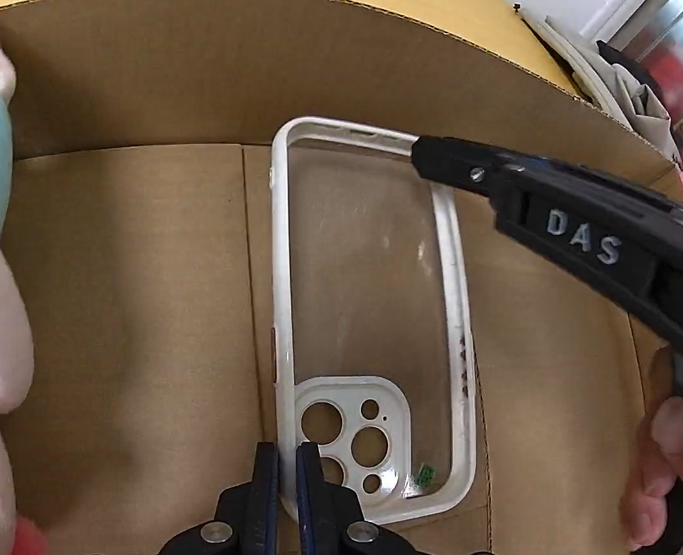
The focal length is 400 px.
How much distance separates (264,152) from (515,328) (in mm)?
145

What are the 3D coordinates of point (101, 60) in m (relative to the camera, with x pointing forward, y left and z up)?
(0.116, 0.086, 0.089)

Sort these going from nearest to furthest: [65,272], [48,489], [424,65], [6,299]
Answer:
[6,299]
[48,489]
[65,272]
[424,65]

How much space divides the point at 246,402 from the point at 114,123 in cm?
13.4

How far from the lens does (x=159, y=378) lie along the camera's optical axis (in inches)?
4.71

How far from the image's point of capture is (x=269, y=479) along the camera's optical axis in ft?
0.294

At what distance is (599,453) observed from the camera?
0.585 feet

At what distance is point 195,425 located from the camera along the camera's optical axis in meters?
0.118

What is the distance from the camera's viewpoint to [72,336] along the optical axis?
11.4cm

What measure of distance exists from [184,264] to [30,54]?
0.358 ft

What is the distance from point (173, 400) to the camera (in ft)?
0.389

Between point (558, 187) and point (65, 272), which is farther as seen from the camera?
point (65, 272)

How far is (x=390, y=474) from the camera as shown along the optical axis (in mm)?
132

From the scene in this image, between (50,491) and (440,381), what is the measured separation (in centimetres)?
15.4

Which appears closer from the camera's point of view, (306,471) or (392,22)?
(306,471)

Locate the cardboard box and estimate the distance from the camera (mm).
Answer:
(159, 72), 132 mm

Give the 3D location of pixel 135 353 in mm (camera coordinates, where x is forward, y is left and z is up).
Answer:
(120, 70, -24)

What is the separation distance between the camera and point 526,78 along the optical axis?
0.515 feet
